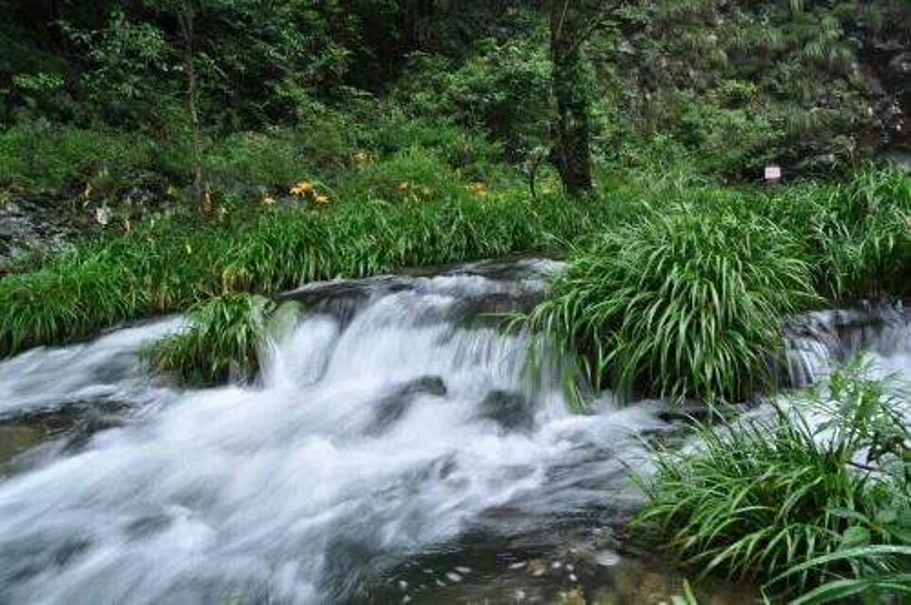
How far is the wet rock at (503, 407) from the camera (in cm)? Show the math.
Endpoints: (481, 409), (532, 409)
Real size ≈ 35.9 cm
Apparent size = 532 − 481 = 51 px
Focal length ≈ 750 px
Distance = focal length × real size ÷ apparent size = 750 × 35.9 ÷ 51 = 527.9 cm
